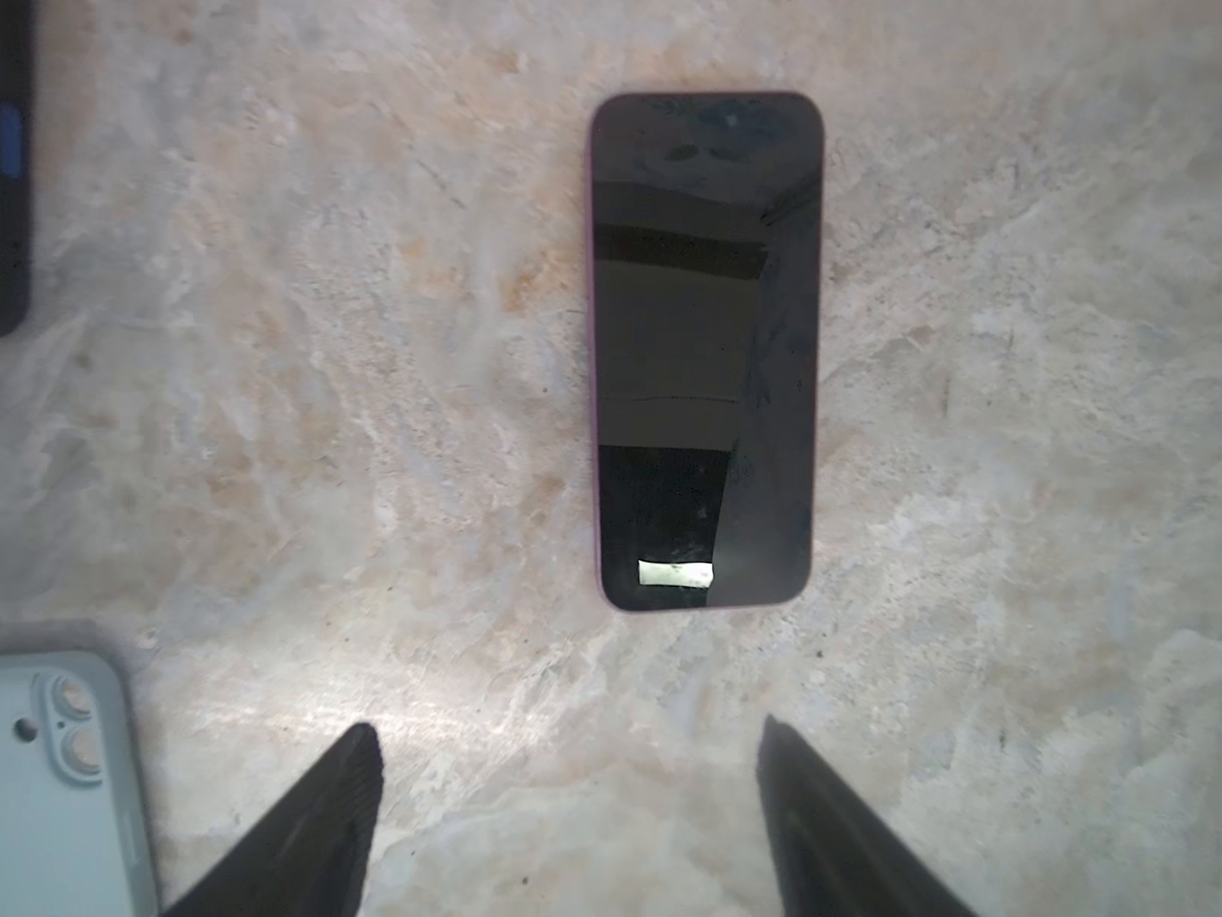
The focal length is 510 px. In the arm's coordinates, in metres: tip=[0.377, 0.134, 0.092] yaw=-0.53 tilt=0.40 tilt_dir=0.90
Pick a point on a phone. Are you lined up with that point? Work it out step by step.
Phone: at (703, 349)
Going straight down, the gripper lands at: (551, 602)
Gap right in the image ≈ 0.047 m
Gap up in the image ≈ 0.078 m
Image right, in the arm's axes = (cos(yaw), sin(yaw)) = (cos(-0.53), sin(-0.53)) = (0.863, -0.506)
Image up, in the arm's axes = (-sin(yaw), cos(yaw)) = (0.506, 0.863)
Move = gap right × image right + gap up × image up = 0.047 × (0.863, -0.506) + 0.078 × (0.506, 0.863) = (0.080, 0.044) m
Target = tip + move = (0.377, 0.134) + (0.080, 0.044) = (0.457, 0.178) m
Length of the move = √(0.080² + 0.044²) = 0.091 m
Lined up (within 0.02 m)? 0.091 ≥ 0.02, so no
